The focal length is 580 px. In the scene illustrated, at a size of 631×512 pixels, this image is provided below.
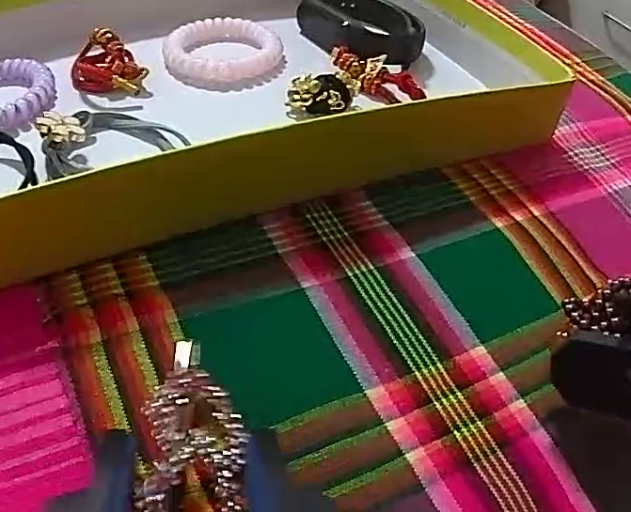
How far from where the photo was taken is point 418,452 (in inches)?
5.29

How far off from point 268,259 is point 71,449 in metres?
0.08

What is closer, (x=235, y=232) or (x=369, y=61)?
(x=235, y=232)

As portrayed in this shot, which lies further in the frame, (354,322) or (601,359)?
(354,322)

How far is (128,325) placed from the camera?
14.5 centimetres

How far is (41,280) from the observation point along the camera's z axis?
0.15 metres

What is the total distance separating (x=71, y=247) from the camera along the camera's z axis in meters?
0.15

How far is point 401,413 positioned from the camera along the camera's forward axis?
0.14 metres

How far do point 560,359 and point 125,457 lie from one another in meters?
0.10

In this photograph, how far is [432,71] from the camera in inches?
10.44

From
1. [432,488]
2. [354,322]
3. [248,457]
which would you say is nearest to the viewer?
[248,457]

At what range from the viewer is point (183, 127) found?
0.20 m

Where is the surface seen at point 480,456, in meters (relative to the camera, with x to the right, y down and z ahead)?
(0.043, 0.049, 0.136)

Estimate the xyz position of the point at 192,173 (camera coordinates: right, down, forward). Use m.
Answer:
(-0.033, -0.022, 0.152)

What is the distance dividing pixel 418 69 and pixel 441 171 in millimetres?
75

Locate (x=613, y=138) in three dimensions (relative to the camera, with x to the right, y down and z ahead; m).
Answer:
(0.152, -0.060, 0.260)

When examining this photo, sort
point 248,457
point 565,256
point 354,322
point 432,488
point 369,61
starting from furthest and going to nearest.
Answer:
point 369,61, point 565,256, point 354,322, point 432,488, point 248,457

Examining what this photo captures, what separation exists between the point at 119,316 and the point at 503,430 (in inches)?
4.21

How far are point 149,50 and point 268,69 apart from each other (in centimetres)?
5.7

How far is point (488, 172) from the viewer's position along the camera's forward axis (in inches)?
8.58

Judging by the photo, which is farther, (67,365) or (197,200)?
(197,200)

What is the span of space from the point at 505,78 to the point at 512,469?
0.605ft

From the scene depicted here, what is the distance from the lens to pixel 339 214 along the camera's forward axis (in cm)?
18.8
